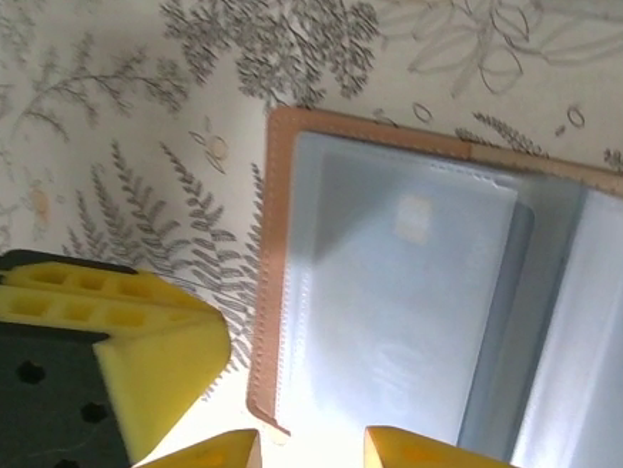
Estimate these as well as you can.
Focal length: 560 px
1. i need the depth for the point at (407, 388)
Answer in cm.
14.3 cm
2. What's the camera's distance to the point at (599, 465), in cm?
11.7 cm
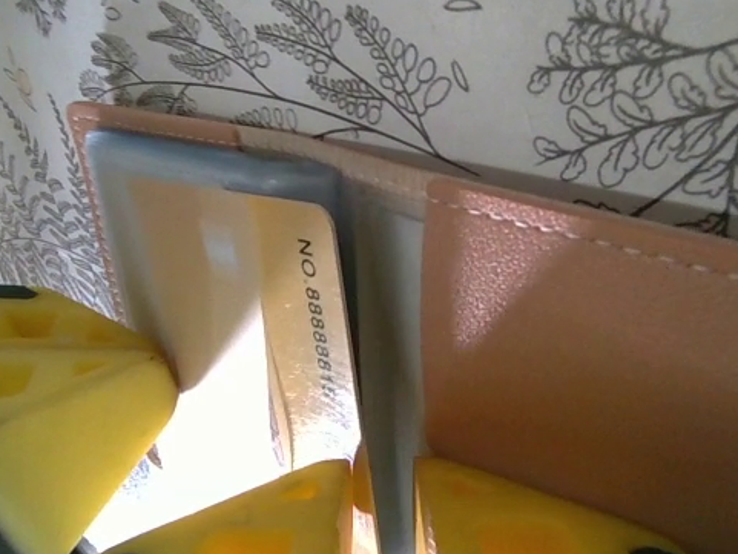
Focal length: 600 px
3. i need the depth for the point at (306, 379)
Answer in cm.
10.1 cm
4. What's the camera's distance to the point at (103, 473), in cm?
11.4 cm
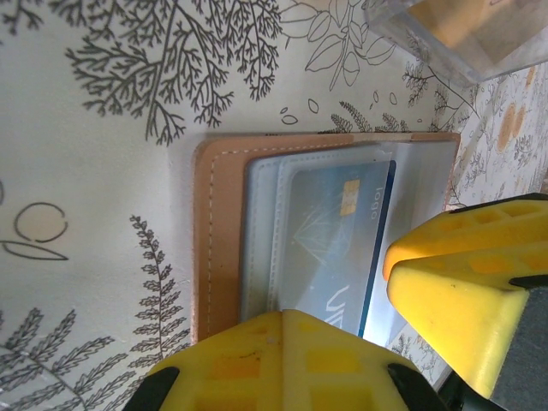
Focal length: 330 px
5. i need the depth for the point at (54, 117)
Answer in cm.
5.3 cm
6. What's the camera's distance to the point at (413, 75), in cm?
13.4 cm
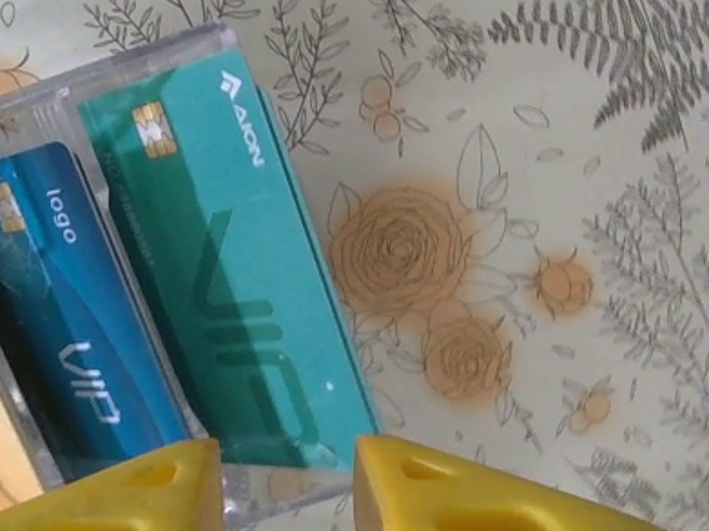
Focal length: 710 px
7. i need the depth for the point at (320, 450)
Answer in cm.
15.8 cm
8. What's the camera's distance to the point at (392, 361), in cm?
22.4 cm
